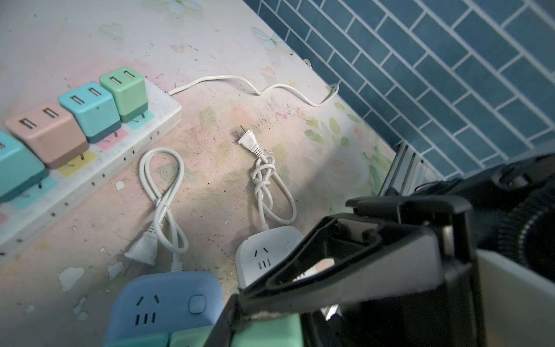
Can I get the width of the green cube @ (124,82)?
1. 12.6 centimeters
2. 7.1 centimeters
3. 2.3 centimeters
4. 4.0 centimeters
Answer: 4.
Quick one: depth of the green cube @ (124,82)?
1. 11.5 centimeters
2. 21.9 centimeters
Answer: 2.
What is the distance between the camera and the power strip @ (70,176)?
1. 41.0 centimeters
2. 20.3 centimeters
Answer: 2.
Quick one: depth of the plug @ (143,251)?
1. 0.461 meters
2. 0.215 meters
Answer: 2.
